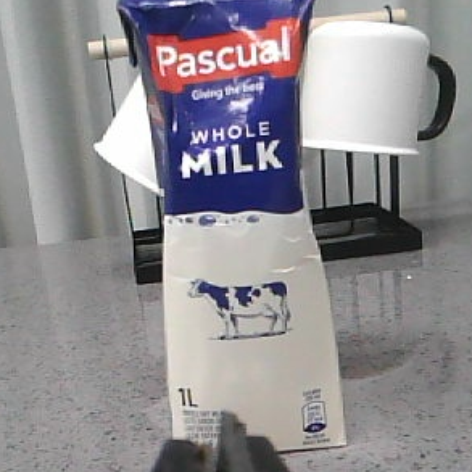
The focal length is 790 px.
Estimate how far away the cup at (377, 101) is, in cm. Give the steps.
Actual size ≈ 8.5 cm
Edge pixels: (373, 151), (384, 23)
Apparent size = sqrt((384 - 373)^2 + (151 - 23)^2) = 128 px
Distance = focal length * actual size / apparent size = 790 * 8.5 / 128 = 52.5 cm
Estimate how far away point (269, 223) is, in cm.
29.5
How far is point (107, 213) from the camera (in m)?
0.80
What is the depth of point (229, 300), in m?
0.31
